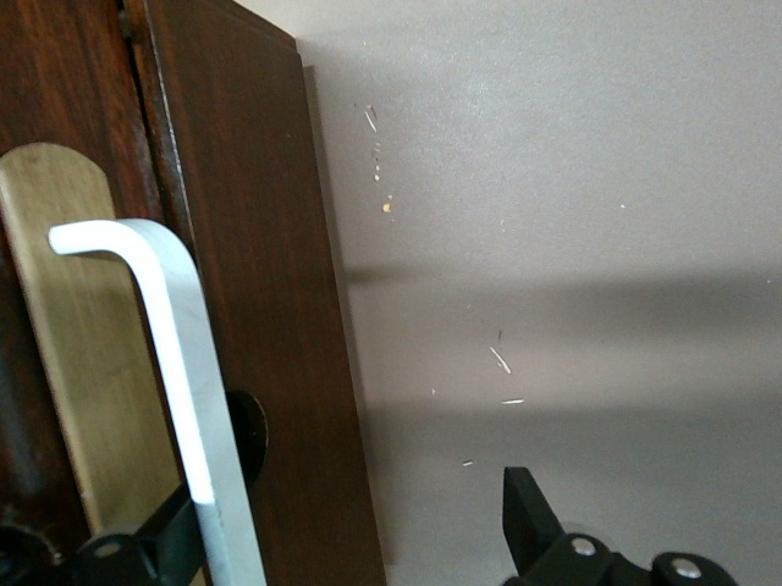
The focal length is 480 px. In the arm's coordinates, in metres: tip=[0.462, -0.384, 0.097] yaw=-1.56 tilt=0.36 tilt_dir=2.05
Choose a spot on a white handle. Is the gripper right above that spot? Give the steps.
White handle: pixel (159, 259)
Spot straight below the gripper: (436, 366)
Error right in the image ≈ -0.033 m
Error up in the image ≈ 0.083 m
Image right, in the arm's axes = (cos(yaw), sin(yaw)) = (cos(-1.56), sin(-1.56)) = (0.011, -1.000)
Image up, in the arm's axes = (-sin(yaw), cos(yaw)) = (1.000, 0.011)
Move = error right × image right + error up × image up = -0.033 × (0.011, -1.000) + 0.083 × (1.000, 0.011) = (0.083, 0.034) m
New position = tip + move = (0.462, -0.384) + (0.083, 0.034) = (0.545, -0.350) m
Distance to move = √(0.083² + 0.034²) = 0.090 m
Lined up (within 0.02 m)? 0.090 ≥ 0.02, so no
